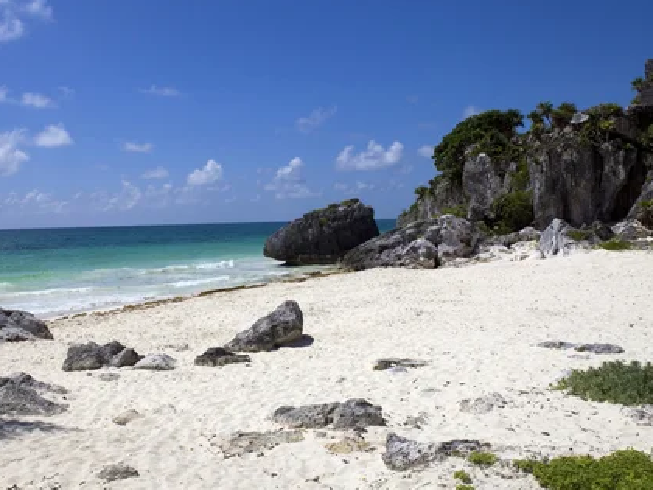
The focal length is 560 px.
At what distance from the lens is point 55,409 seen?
26.2 ft

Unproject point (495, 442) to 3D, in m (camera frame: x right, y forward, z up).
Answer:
(1.88, 6.47, -2.23)

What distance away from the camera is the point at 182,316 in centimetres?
1897

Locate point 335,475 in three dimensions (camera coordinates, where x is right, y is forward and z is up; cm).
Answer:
(8, 572, -236)

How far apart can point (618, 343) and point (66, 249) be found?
6867cm

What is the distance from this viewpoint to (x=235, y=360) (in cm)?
1148

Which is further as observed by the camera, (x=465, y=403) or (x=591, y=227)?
(x=591, y=227)

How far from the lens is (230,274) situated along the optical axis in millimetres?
37249

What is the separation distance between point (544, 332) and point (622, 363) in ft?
12.3

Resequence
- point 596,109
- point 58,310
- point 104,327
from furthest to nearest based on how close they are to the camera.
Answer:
point 596,109, point 58,310, point 104,327

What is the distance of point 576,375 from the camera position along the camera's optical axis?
8.57m

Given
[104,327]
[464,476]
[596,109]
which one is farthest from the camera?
[596,109]

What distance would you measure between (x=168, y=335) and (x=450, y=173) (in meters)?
34.9

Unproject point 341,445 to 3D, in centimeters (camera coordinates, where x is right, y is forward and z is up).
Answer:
(16, 646, -231)

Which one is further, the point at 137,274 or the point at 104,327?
the point at 137,274

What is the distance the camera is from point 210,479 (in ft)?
18.4

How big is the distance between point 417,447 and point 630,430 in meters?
2.63

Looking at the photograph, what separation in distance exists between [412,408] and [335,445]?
1.89 metres

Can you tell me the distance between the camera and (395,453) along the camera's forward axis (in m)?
5.93

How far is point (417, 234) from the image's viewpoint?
34544 mm

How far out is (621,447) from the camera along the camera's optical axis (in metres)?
6.25

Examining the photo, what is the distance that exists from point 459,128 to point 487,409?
149ft

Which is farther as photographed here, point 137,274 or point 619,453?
point 137,274
